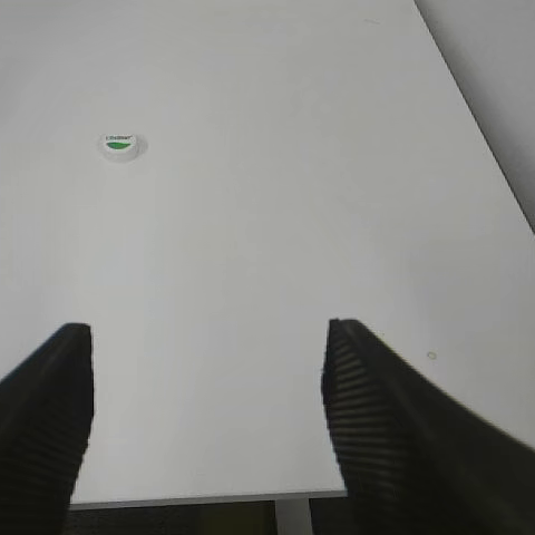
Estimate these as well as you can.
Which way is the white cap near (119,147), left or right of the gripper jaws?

left

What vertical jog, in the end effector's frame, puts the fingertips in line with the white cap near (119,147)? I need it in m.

down by 0.046 meters

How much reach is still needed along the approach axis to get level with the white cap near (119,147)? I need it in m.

0.374 meters

